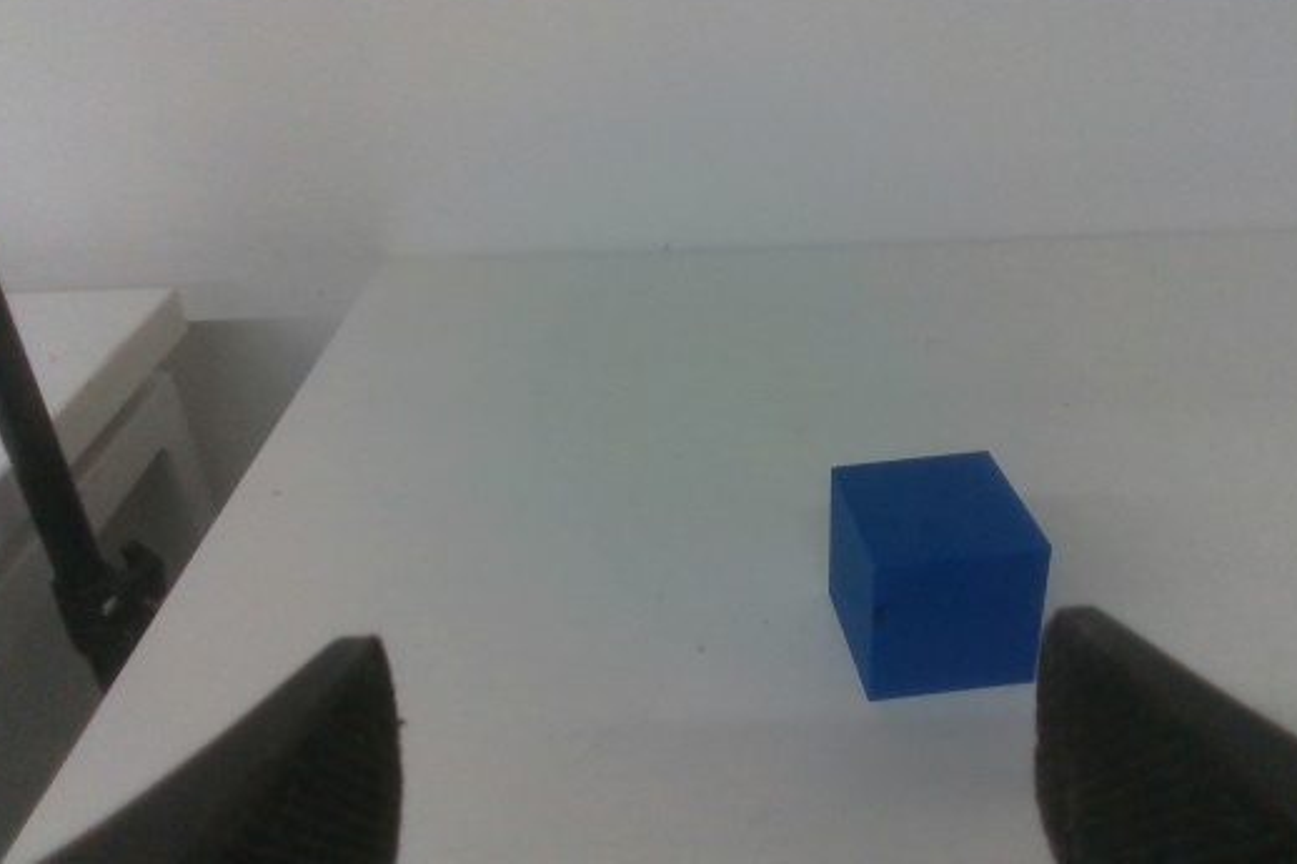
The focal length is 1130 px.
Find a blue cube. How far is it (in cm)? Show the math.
Position in the image: (935, 542)
Edge pixels: (928, 460), (952, 689)
Apparent size = √((952 − 928)² + (689 − 460)²) = 230 px
Real size ≈ 6.8 cm
Depth = focal length × real size / apparent size = 1130 × 6.8 / 230 = 33.4 cm
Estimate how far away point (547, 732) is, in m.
0.332
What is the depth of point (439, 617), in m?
0.380
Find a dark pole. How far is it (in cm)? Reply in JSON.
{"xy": [106, 622], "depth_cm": 48.3}
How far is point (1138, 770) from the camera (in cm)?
9.5
